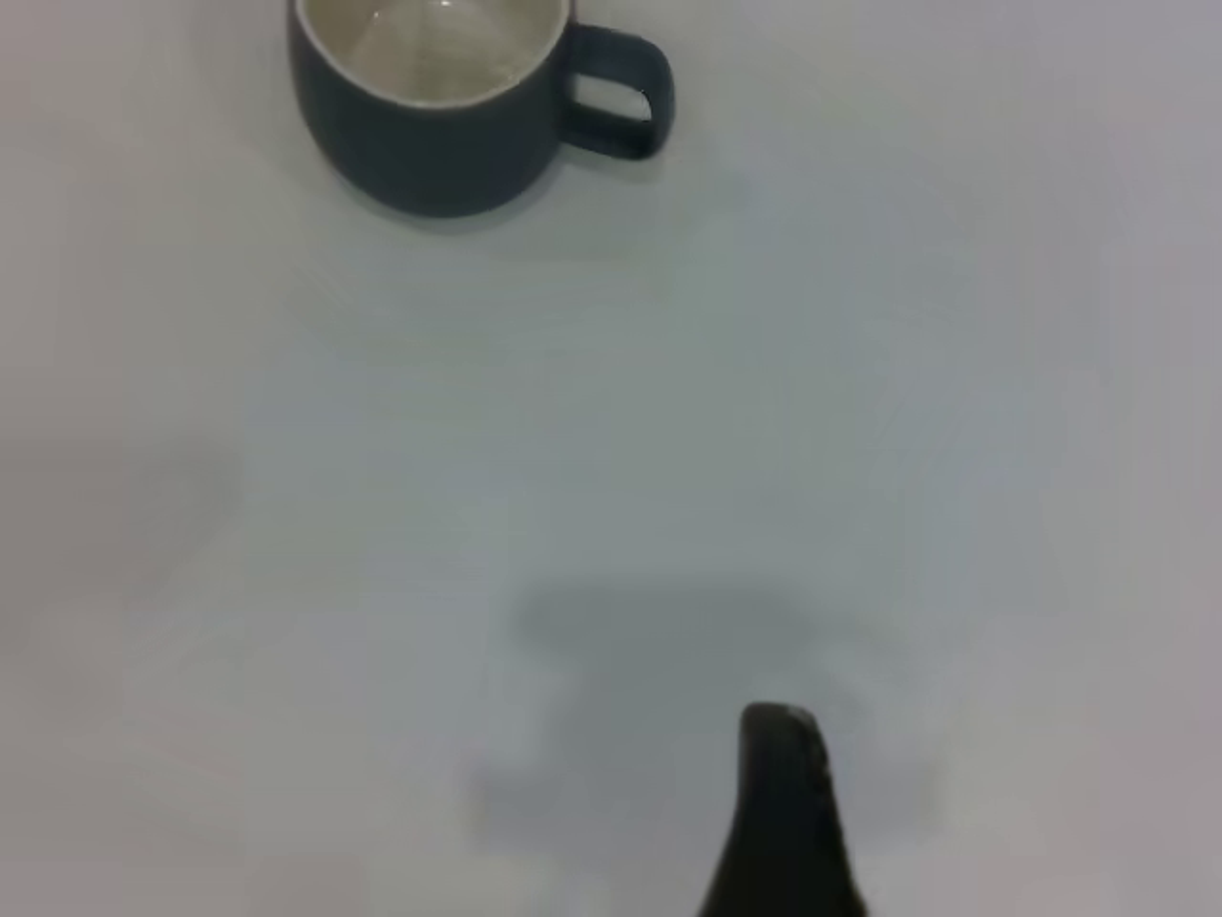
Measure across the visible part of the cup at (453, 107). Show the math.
Real span ~ 12.8 cm
Opposite edges: (300, 107), (673, 107)
Span in the image = 673 - 300 = 373 px
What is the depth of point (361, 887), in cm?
39.1
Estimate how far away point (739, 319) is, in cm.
42.9
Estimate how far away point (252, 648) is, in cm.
39.4
